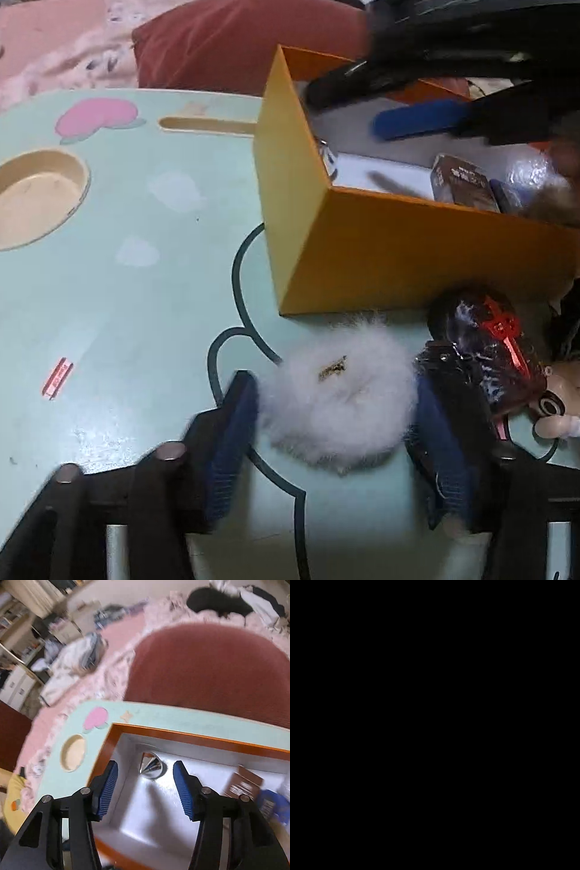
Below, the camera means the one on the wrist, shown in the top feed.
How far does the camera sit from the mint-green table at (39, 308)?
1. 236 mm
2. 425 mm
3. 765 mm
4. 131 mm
4
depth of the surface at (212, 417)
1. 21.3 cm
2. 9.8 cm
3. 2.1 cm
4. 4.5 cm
2
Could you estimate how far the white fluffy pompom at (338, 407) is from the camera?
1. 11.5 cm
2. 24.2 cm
1
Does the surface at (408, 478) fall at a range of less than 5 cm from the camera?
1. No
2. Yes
1
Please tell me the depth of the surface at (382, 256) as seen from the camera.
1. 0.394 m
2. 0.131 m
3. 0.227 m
2
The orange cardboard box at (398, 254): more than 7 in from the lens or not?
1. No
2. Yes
1
